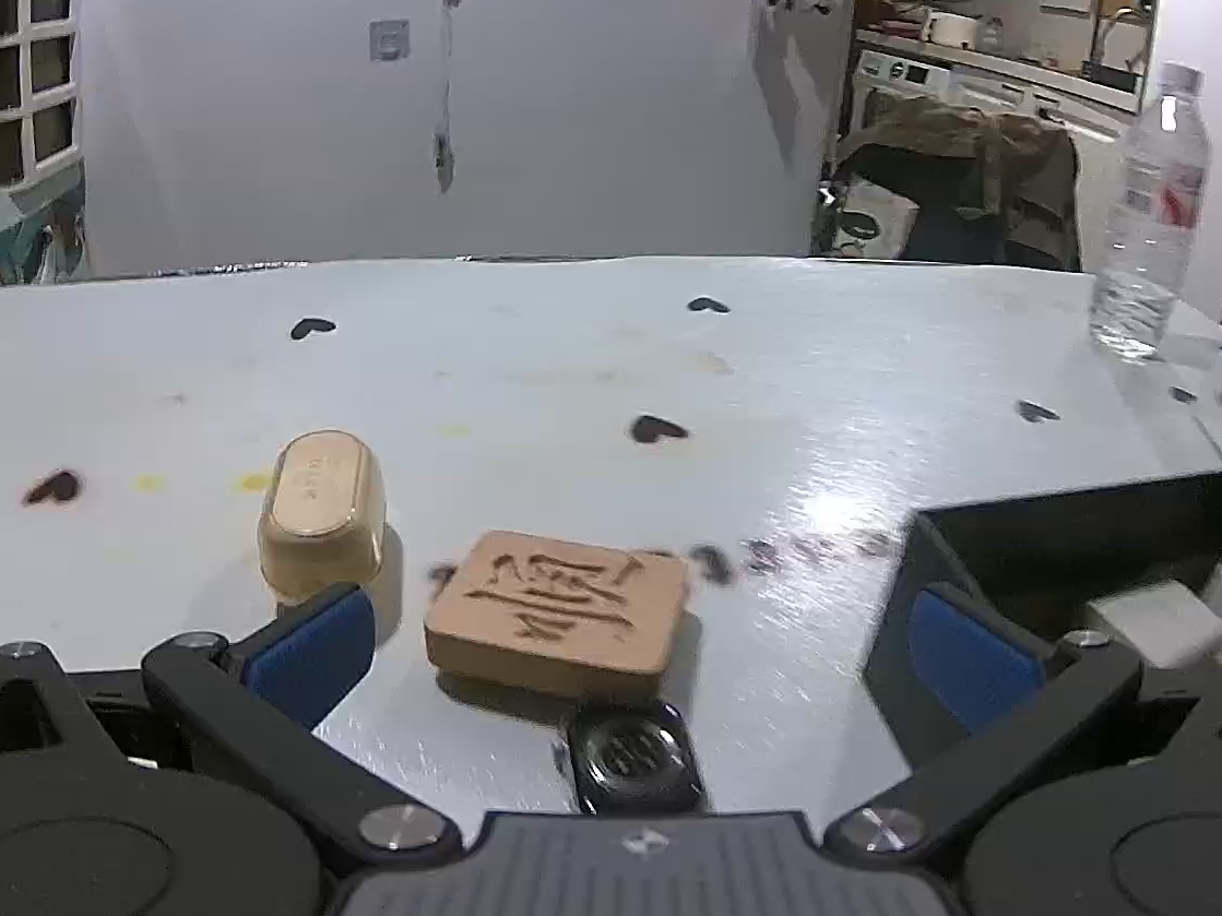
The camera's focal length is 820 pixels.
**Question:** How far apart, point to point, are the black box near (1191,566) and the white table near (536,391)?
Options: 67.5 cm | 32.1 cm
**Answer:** 32.1 cm

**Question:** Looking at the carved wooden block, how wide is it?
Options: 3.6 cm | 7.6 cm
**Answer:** 7.6 cm

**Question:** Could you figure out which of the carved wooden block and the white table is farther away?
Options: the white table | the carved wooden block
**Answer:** the white table

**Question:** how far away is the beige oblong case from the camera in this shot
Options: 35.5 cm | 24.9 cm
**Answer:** 24.9 cm

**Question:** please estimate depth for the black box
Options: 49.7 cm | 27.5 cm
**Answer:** 27.5 cm

